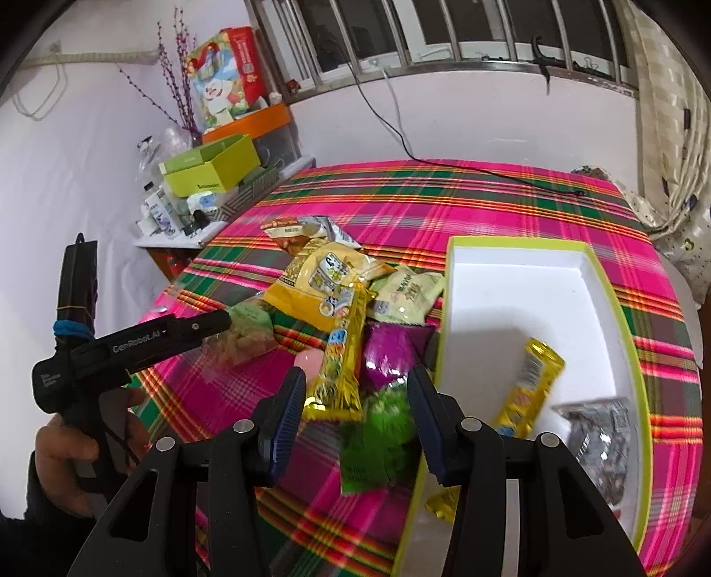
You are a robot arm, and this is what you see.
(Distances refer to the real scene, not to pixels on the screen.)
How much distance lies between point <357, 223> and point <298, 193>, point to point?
240 millimetres.
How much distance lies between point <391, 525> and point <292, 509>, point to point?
69 millimetres.
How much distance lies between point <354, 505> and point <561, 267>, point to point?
282 millimetres.
